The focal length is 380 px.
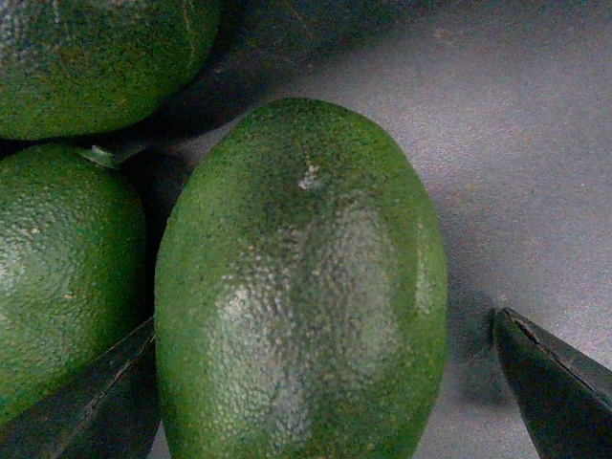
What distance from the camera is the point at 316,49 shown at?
10.2 centimetres

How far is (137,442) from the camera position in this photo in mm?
78

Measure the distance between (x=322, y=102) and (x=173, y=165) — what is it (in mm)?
54

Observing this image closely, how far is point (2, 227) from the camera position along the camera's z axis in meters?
0.076

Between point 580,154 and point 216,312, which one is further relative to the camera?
point 580,154

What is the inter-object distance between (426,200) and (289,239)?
1.15 inches

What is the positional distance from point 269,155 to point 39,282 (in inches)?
2.14

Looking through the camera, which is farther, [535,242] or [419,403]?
[535,242]

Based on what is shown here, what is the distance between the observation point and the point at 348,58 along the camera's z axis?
101 mm

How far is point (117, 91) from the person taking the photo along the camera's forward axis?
7.5 centimetres

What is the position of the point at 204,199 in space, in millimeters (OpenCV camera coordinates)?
(-18, -6, 67)

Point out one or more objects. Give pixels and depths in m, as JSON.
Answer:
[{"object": "dark counter", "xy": [536, 142], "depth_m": 0.096}]

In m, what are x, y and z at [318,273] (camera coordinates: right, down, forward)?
(0.002, 0.006, 0.060)

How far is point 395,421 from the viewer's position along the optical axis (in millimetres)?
62

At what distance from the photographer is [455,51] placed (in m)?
0.096

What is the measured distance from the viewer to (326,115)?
2.70 inches

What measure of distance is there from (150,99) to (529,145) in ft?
0.301
